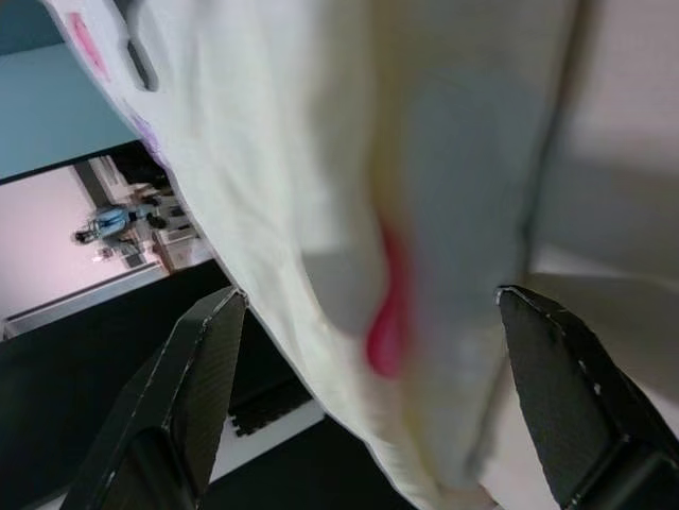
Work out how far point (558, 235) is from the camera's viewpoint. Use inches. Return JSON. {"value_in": 4.1}
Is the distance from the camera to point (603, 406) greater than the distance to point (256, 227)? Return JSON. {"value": false}
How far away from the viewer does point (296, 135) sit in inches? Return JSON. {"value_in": 3.1}
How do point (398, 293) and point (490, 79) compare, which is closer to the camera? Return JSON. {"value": "point (490, 79)"}
